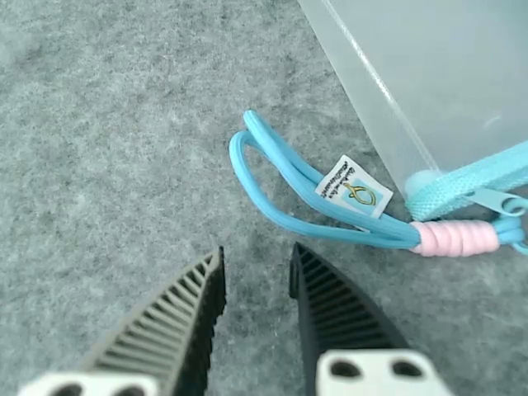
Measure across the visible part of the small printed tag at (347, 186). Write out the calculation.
Actual size ≈ 2.9 cm
Edges: (329, 172), (381, 213)
Apparent size = √((381 − 329)² + (213 − 172)²) = 66 px
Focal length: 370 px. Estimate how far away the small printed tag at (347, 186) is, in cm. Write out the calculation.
Distance from the camera = focal length × actual size / apparent size = 370 × 2.9 / 66 = 16.3 cm
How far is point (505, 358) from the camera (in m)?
0.141
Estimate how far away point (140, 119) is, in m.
0.198
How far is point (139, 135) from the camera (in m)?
0.194
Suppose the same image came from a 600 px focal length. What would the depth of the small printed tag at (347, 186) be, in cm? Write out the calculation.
Distance from the camera = focal length × actual size / apparent size = 600 × 2.9 / 66 = 26.4 cm
